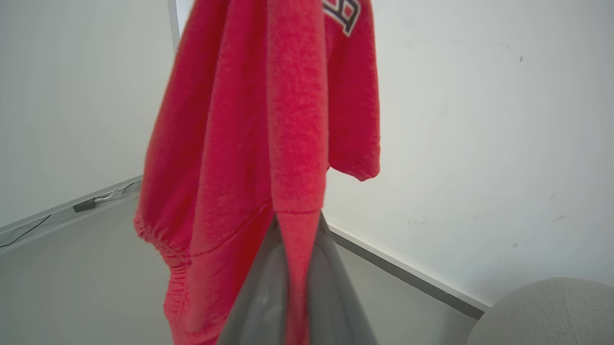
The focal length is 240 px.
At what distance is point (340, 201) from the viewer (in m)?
0.683

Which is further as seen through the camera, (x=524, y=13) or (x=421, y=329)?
(x=421, y=329)

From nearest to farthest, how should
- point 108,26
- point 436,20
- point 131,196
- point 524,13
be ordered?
point 524,13, point 436,20, point 108,26, point 131,196

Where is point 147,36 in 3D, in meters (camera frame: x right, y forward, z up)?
(-0.492, 0.682, 0.478)

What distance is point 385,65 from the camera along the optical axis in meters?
0.476

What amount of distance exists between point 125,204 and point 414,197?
96.6 centimetres

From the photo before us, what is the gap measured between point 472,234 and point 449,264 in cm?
10.3

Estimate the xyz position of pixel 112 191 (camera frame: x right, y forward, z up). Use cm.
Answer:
(-69.8, 80.2, 0.0)

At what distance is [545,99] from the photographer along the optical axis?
358 mm

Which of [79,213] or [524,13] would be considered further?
[79,213]

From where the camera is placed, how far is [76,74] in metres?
0.599

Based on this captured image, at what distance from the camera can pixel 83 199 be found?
74.1 centimetres

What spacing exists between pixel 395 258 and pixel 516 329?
32.7cm

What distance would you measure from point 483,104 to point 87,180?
1.099 meters

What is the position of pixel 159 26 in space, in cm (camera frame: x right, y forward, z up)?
(-46.1, 69.4, 51.9)

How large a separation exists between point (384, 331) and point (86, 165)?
3.282 feet

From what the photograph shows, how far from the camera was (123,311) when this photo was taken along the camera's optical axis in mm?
529

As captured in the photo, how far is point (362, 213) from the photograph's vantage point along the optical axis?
0.656 m

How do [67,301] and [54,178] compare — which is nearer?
[67,301]

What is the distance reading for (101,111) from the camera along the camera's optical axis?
680mm

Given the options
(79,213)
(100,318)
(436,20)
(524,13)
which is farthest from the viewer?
(79,213)

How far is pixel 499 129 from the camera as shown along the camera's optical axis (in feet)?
1.346

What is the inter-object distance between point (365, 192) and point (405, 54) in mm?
326
